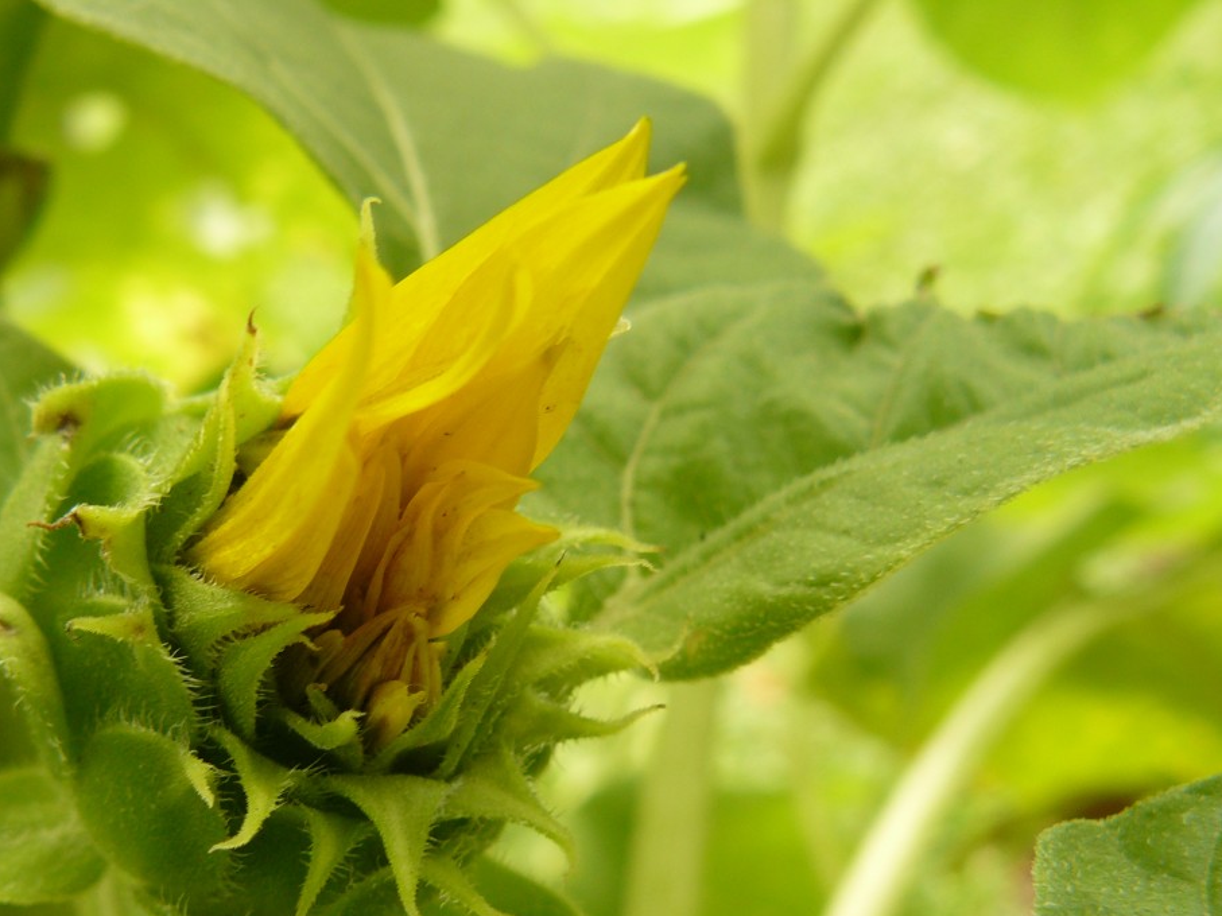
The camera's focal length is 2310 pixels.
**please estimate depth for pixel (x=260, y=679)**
About 15.8 cm

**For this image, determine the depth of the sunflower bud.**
About 15.5 cm

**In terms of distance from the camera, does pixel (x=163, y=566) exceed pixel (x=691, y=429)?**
Nope

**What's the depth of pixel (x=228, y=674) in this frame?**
About 15.8 cm

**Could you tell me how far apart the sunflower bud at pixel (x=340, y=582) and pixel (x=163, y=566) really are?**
About 1.3 cm

